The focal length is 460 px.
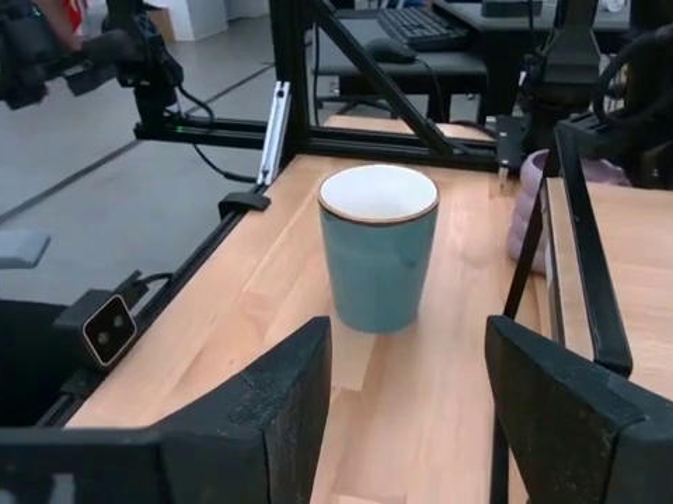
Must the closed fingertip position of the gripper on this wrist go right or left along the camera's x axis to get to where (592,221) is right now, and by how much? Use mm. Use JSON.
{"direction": "right", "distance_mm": 93}

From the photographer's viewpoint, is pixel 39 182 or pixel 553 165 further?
pixel 39 182

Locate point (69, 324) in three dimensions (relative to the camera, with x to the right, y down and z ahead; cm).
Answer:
(-18.8, 5.1, 33.3)

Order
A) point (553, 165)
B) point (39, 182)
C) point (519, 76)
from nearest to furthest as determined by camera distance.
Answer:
point (553, 165)
point (519, 76)
point (39, 182)

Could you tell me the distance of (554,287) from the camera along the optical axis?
0.21m

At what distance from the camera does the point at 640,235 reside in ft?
0.78

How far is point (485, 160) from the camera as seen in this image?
2.061ft

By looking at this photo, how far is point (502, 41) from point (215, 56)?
379.0cm

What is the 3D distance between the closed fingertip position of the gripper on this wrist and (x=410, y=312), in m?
0.28

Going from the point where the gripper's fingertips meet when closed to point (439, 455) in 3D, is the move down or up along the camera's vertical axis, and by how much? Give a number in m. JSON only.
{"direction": "down", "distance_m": 0.116}

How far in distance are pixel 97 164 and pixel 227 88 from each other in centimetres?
123.6

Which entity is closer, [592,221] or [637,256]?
[592,221]

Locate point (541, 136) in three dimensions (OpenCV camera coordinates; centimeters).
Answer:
(27.9, -15.7, 59.5)

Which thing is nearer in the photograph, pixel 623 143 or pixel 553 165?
pixel 553 165

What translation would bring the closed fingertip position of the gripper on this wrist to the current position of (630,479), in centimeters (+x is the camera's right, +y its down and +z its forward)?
(1.8, 1.0, -5.4)

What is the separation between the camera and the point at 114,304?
1.182 feet

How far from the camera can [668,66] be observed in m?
0.31

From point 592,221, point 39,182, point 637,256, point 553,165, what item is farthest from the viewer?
point 39,182

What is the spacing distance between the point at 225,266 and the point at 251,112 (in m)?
2.66

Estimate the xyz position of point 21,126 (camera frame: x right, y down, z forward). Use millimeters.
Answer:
(-1911, -765, 2895)

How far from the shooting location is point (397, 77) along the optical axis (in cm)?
87.4

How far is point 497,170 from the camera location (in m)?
0.63

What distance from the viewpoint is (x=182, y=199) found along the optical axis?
83.60 inches

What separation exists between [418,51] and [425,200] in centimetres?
73.4

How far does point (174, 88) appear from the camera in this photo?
28.88 inches

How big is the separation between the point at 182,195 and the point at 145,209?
17.7 cm

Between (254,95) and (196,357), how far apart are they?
122.11 inches
